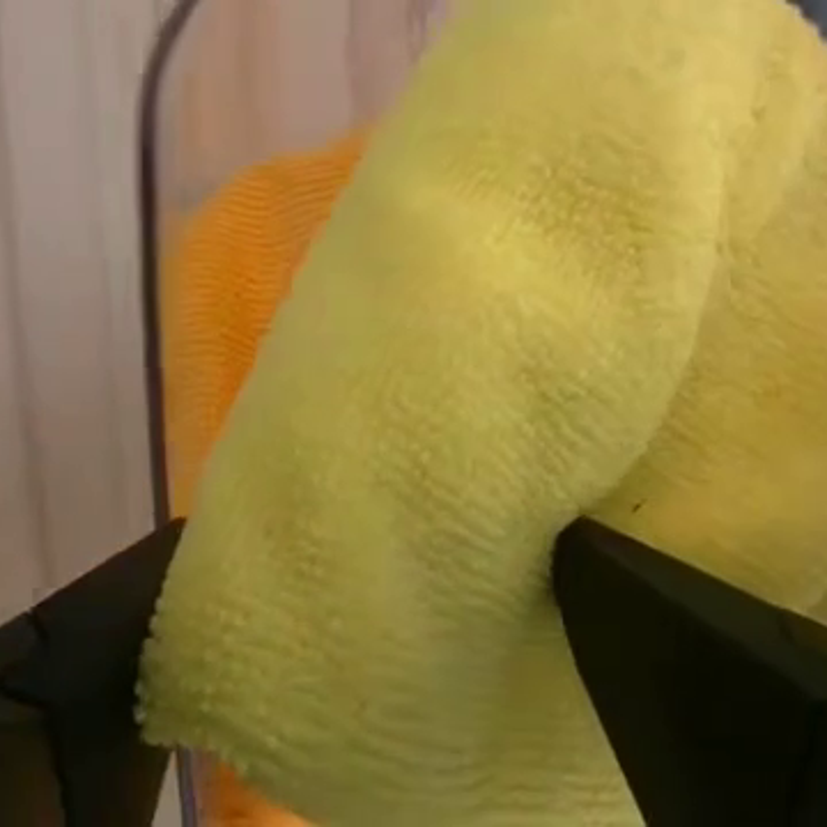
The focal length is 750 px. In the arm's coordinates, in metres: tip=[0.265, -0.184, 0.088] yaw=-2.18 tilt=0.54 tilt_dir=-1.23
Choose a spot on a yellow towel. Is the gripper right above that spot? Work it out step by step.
Yellow towel: at (557, 393)
Spot straight below the gripper: (392, 544)
Offset right in the image ≈ 0.012 m
Offset up in the image ≈ 0.020 m
Image right, in the arm's axes = (cos(yaw), sin(yaw)) = (cos(-2.18), sin(-2.18)) = (-0.572, -0.820)
Image up, in the arm's axes = (-sin(yaw), cos(yaw)) = (0.820, -0.572)
Move = offset right * image right + offset up * image up = 0.012 * (-0.572, -0.820) + 0.020 * (0.820, -0.572) = (0.010, -0.021) m
New position = tip + move = (0.265, -0.184) + (0.010, -0.021) = (0.275, -0.205) m
Distance to move = sqrt(0.010^2 + (-0.021)^2) = 0.023 m
Lined up (within 0.02 m)? 0.023 >= 0.02, so no
